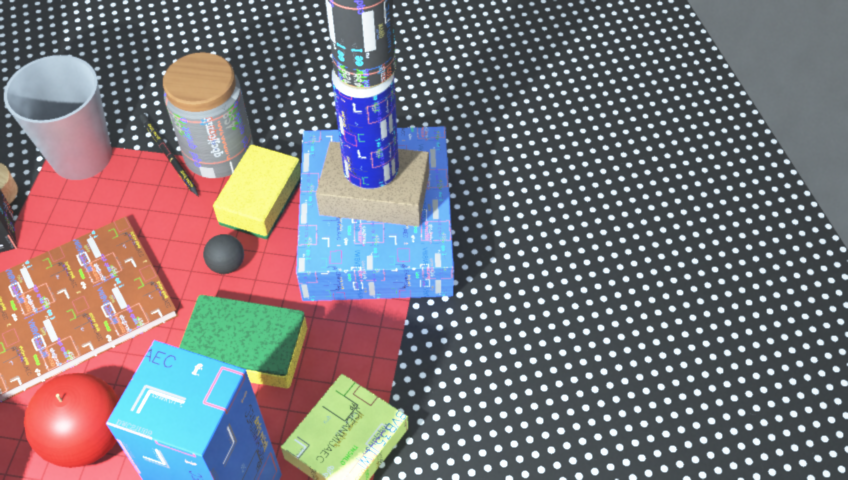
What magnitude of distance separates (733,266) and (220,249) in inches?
19.88

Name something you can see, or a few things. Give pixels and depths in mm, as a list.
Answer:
- sponge [247,337]: 929 mm
- box [192,420]: 700 mm

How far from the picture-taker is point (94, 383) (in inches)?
34.18

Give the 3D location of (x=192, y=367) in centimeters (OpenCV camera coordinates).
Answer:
(-16.6, 9.1, 72.4)

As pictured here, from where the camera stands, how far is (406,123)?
1.117 m

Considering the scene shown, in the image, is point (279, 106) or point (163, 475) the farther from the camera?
point (279, 106)

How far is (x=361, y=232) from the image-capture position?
0.970 meters

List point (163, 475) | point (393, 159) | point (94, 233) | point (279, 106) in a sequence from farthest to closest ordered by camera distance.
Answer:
point (279, 106)
point (94, 233)
point (393, 159)
point (163, 475)

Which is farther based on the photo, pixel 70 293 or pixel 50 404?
pixel 70 293

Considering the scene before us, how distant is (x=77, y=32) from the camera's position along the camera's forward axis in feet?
3.956

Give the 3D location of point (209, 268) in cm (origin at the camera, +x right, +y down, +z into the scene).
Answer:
(-21.0, 2.8, 99.0)

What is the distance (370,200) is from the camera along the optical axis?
37.33 inches

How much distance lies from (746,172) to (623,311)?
226 millimetres

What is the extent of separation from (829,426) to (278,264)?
1.768 feet

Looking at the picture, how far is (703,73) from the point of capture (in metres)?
1.154

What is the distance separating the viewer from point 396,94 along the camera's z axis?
3.747 feet

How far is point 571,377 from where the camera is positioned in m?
0.937

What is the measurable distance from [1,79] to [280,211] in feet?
1.287
